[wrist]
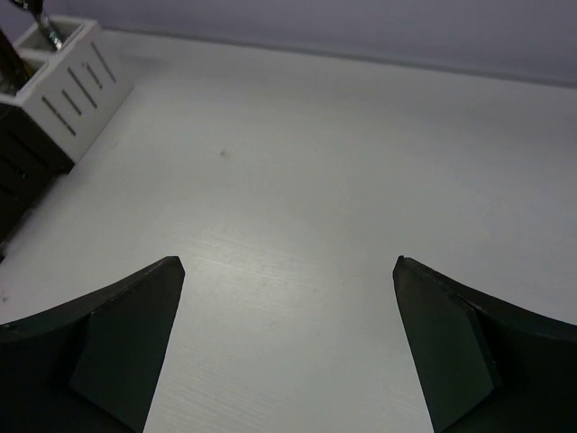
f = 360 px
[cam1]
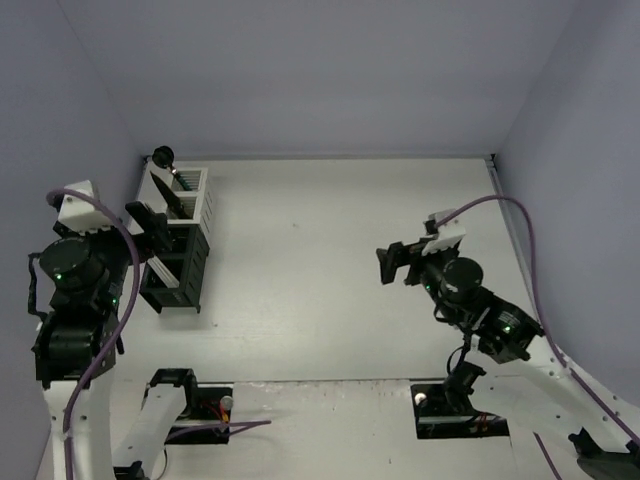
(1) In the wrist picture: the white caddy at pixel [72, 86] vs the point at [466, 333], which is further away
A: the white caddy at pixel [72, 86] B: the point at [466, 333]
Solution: A
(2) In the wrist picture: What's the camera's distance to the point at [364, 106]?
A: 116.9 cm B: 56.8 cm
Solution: B
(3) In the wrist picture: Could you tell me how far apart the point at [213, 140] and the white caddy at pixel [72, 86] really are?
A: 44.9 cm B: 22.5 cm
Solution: B
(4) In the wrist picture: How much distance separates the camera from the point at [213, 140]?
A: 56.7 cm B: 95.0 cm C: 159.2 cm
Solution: A
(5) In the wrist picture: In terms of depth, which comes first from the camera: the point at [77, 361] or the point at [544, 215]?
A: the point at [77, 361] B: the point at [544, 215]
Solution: A
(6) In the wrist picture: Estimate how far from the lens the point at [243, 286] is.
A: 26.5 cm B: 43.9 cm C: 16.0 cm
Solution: B
